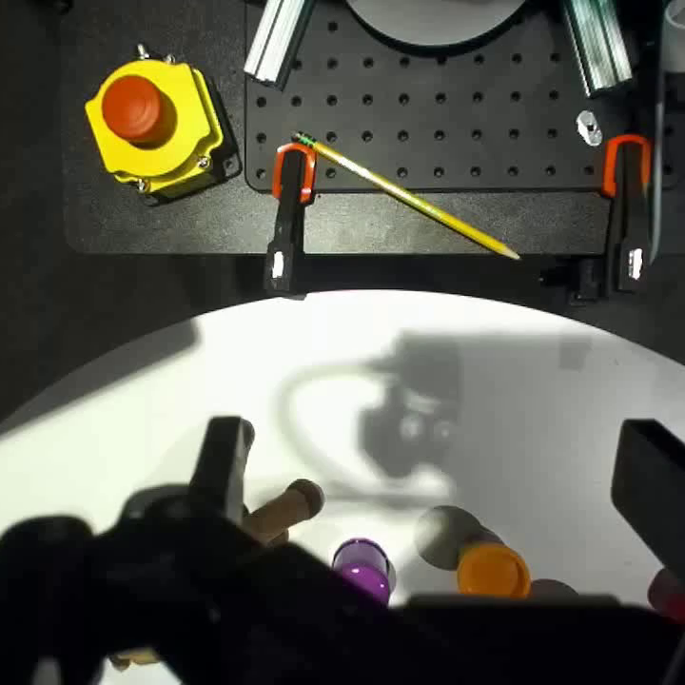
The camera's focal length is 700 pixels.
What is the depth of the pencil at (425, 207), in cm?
50.4
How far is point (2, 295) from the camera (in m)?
1.407
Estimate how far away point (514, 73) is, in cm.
49.6
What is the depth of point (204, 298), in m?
1.343
